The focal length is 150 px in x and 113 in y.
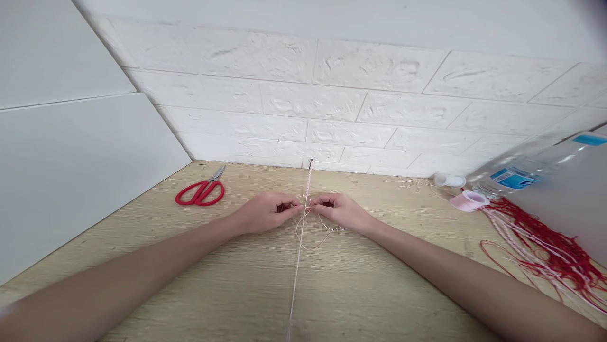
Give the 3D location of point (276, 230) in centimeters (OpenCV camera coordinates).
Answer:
(-5.8, 14.9, 28.5)

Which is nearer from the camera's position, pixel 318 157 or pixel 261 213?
pixel 261 213

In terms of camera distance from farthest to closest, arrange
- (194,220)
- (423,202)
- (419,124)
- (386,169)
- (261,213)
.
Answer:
(386,169), (423,202), (419,124), (194,220), (261,213)

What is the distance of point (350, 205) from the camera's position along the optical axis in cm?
26.7

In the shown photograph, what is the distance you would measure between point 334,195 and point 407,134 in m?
0.256

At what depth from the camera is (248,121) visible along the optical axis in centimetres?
33.4

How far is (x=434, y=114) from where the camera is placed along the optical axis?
0.997 feet

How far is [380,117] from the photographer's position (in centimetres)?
31.3

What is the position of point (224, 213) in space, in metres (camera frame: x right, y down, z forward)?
(-0.170, 0.115, 0.307)

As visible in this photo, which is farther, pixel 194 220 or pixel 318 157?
pixel 318 157

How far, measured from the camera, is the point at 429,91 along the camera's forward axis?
0.270 meters

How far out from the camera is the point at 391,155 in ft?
1.304

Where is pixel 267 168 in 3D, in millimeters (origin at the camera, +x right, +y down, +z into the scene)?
(-116, -10, 444)

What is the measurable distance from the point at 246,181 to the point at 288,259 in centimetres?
24.9

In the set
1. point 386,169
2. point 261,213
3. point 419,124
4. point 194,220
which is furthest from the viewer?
point 386,169

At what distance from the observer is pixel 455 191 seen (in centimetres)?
42.5

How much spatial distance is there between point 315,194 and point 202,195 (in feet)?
0.830

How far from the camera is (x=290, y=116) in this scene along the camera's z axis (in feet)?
1.041

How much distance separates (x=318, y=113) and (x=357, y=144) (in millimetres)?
136

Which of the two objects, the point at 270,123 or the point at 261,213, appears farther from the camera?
the point at 270,123

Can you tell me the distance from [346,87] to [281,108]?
0.132 m

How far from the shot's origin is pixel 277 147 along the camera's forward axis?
39.3 cm

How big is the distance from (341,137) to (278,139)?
6.03 inches
